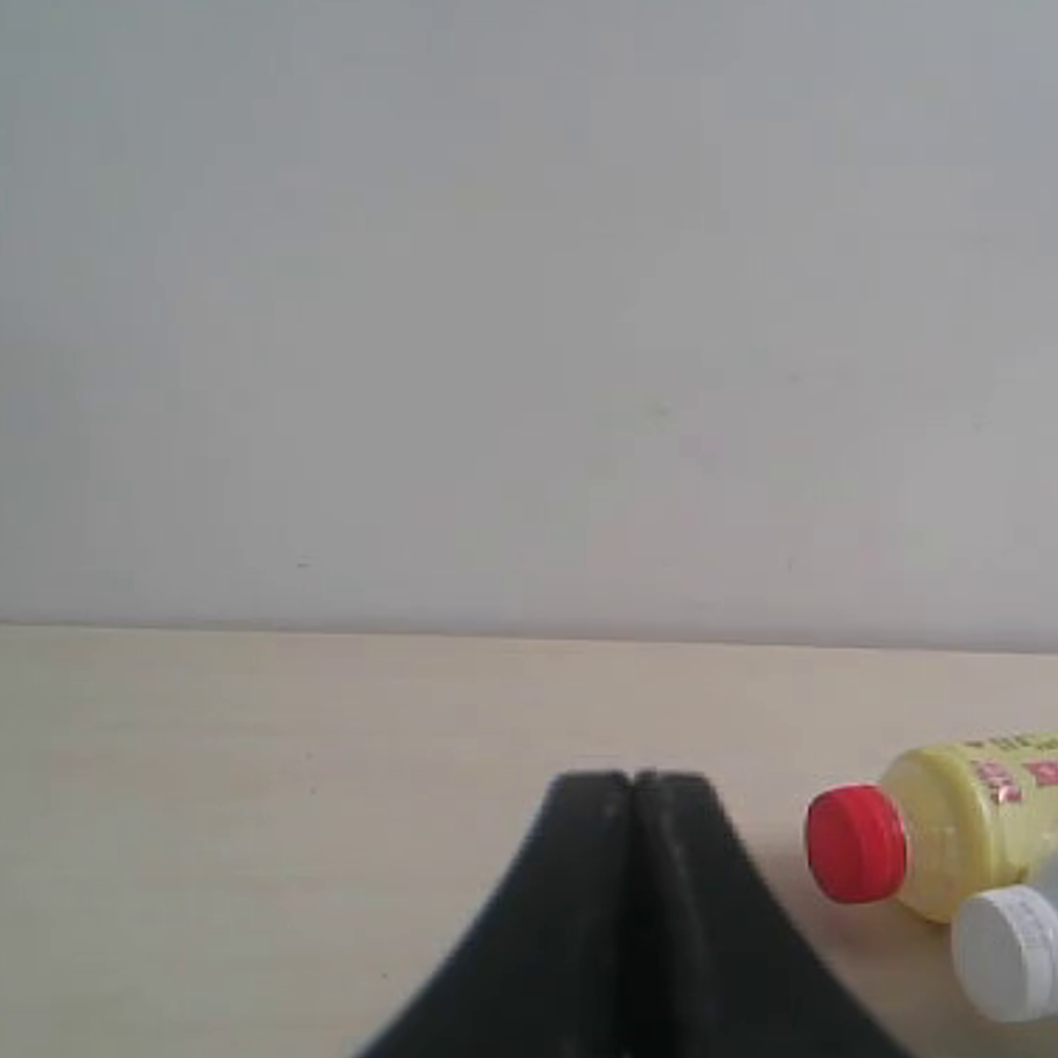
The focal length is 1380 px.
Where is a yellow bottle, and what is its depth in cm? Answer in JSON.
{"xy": [955, 823], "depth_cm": 48.9}
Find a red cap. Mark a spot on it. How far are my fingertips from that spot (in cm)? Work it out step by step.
Where the fingertips would meet: at (647, 875), depth ≈ 12.0 cm
Red cap: at (854, 843), depth ≈ 49.1 cm
Forward = object depth − fingertip depth = 49.1 − 12.0 = 37.1 cm
Right of the fingertips ≈ 7.8 cm
Down from the fingertips ≈ 8.7 cm
Total distance = √(forward² + right² + down²) = √(37.1² + 7.8² + 8.7²) = 38.9 cm
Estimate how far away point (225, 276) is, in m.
0.640
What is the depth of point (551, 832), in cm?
10.3
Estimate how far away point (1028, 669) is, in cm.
73.8
